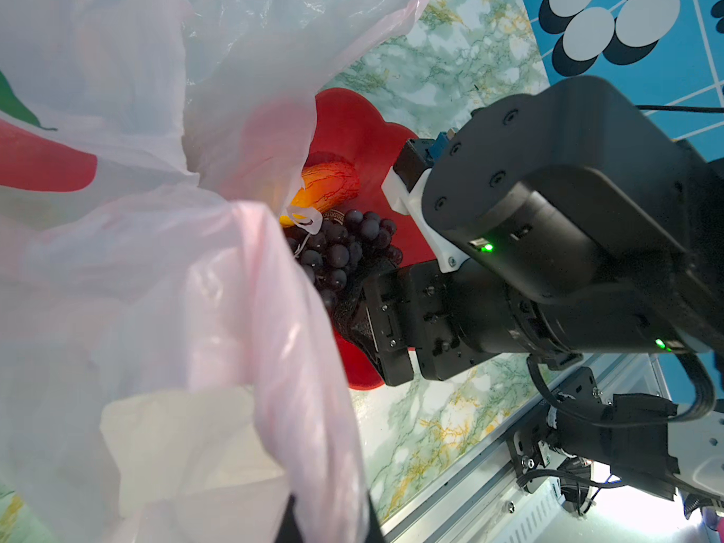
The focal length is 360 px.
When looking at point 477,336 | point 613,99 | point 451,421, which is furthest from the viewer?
point 451,421

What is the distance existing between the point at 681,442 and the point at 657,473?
37 millimetres

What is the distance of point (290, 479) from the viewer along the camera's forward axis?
76 mm

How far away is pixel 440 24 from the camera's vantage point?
515 millimetres

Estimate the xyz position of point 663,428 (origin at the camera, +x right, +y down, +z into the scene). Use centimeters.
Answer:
(29.0, 14.2, 39.8)

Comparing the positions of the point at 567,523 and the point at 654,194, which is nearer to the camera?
the point at 654,194

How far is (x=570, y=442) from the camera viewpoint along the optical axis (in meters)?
0.489

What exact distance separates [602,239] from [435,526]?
0.381 metres

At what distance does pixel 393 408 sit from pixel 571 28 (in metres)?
0.707

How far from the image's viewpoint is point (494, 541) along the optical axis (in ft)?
1.471

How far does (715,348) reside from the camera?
0.438 ft

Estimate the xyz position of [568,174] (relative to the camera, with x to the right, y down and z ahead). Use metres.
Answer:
(0.058, -0.027, 0.108)

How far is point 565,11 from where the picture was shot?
2.184ft

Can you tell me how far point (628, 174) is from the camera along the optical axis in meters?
0.111

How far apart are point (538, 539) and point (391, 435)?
25.4 cm

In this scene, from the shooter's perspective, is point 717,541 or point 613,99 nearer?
point 613,99

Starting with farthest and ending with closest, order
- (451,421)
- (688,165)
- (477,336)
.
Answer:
(451,421)
(477,336)
(688,165)

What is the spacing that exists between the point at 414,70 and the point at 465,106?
96mm

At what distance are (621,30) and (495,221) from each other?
0.726m

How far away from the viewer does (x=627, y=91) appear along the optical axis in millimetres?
639

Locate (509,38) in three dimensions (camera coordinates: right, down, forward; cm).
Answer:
(24.8, -37.5, 61.3)

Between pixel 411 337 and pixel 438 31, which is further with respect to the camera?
pixel 438 31

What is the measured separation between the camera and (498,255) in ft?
0.447
